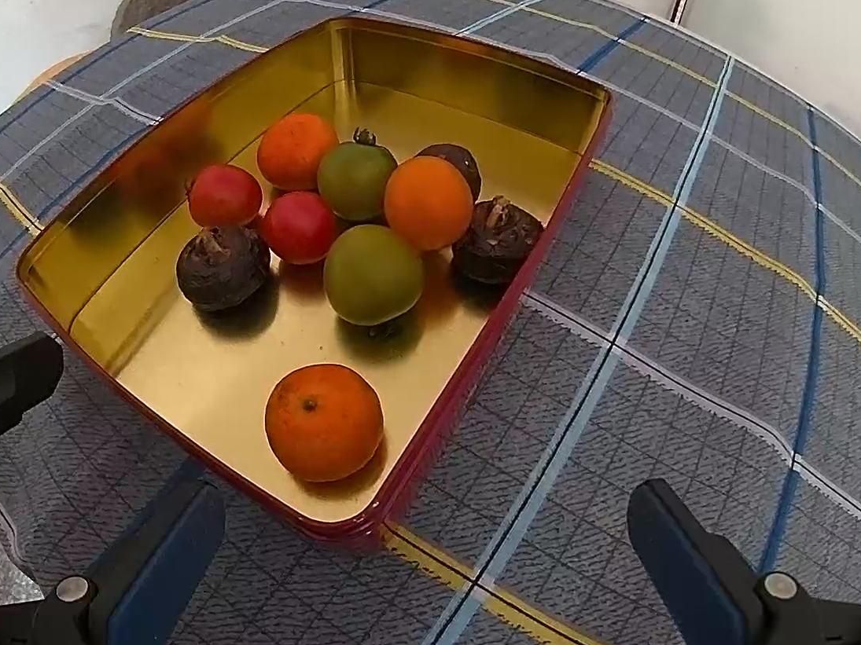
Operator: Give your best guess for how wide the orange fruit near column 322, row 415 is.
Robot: ~3.6 cm
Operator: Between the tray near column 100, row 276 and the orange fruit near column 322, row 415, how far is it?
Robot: ~14.4 cm
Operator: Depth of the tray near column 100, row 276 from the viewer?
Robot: ~19.0 cm
